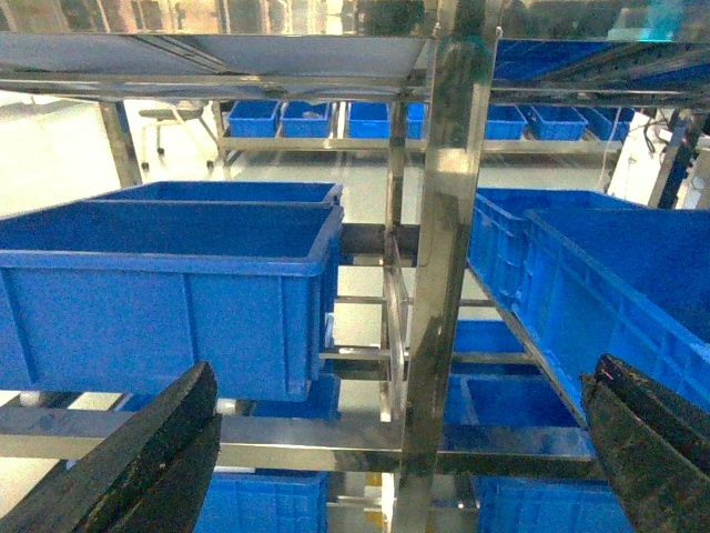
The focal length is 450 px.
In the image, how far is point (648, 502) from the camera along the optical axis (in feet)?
0.266

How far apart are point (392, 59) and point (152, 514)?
16.23 inches

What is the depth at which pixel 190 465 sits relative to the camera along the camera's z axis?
84 millimetres

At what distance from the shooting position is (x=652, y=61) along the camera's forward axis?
1.348ft

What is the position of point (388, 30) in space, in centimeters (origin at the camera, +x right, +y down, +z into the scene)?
(1.4, -15.1, 27.0)

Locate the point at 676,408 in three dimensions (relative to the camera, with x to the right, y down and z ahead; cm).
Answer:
(5.5, 2.3, 7.9)

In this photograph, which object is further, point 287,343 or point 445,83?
point 287,343

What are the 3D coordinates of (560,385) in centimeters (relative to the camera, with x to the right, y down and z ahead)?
(23.6, 12.9, 53.9)

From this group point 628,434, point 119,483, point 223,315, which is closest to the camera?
point 119,483

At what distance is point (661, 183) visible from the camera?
102.3 centimetres

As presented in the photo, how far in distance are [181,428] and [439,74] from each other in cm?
25.6

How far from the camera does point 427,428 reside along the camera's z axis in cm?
43.0

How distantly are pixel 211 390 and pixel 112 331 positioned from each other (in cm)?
45.3

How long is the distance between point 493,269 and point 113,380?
0.631 m

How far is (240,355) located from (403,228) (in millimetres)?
747

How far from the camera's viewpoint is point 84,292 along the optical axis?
18.28 inches

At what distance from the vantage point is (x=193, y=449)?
8.5 centimetres

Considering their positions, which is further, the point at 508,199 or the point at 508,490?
the point at 508,199

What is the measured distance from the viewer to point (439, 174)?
30.6 cm

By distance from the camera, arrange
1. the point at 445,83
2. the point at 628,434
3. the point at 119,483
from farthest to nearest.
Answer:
the point at 445,83, the point at 628,434, the point at 119,483

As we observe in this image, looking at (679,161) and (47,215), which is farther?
(679,161)

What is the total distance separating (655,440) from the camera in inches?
3.15

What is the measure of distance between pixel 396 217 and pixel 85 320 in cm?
76.0
